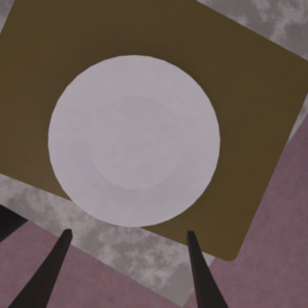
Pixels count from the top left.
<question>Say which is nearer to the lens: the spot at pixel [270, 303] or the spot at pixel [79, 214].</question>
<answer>the spot at pixel [79, 214]</answer>
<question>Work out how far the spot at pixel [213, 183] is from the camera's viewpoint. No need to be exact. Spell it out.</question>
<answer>sixteen inches</answer>
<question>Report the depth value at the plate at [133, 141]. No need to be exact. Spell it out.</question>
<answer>fifteen inches</answer>
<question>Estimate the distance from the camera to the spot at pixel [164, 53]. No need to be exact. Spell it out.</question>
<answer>fifteen inches</answer>
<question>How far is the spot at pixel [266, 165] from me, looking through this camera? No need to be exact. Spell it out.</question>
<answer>sixteen inches</answer>
